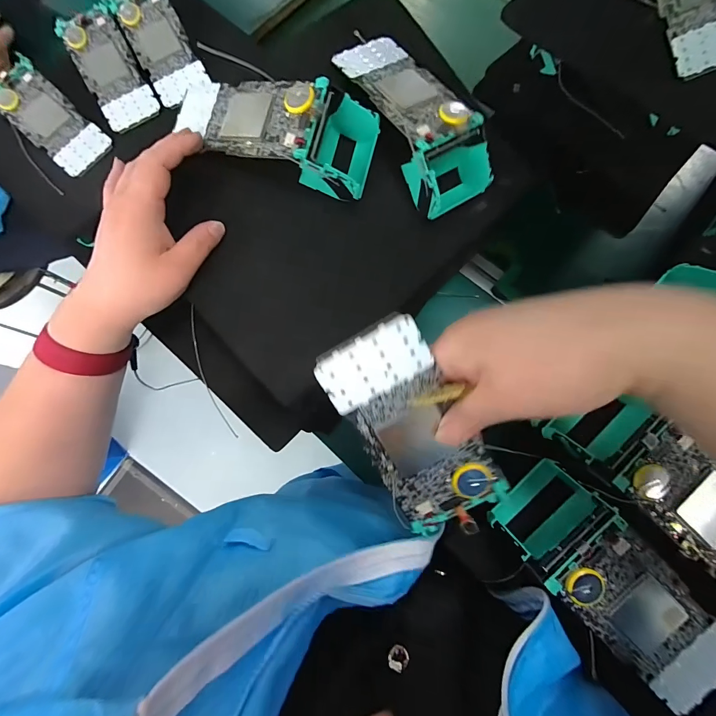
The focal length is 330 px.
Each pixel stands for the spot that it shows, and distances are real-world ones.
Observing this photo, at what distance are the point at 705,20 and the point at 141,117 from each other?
23.38 inches

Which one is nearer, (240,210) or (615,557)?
(615,557)

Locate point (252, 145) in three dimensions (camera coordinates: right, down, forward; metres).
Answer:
(-0.085, -0.171, 0.266)

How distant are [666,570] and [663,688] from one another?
82mm

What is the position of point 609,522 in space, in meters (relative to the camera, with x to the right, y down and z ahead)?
(0.167, 0.109, 0.220)

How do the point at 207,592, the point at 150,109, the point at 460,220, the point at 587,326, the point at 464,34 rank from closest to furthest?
the point at 587,326, the point at 207,592, the point at 460,220, the point at 150,109, the point at 464,34

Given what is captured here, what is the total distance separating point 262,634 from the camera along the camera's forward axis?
17.4cm

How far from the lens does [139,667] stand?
0.548 ft

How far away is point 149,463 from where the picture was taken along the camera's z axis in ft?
3.804

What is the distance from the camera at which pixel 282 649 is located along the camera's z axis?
0.166 meters

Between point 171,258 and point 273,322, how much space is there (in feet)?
0.309

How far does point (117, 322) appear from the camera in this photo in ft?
0.829

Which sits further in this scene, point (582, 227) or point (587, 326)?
point (582, 227)

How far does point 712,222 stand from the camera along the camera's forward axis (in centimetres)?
41.9

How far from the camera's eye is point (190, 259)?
264 mm

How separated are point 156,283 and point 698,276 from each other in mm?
419

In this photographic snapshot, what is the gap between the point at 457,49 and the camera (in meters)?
0.605

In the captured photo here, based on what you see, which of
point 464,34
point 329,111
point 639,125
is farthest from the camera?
point 464,34

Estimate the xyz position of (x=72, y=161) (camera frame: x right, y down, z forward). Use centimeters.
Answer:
(-35.2, -24.2, 40.7)

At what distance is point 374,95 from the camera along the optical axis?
0.940 feet

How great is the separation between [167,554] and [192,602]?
0.034 metres

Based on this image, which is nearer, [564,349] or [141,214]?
[564,349]

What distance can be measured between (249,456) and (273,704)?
117.7 cm
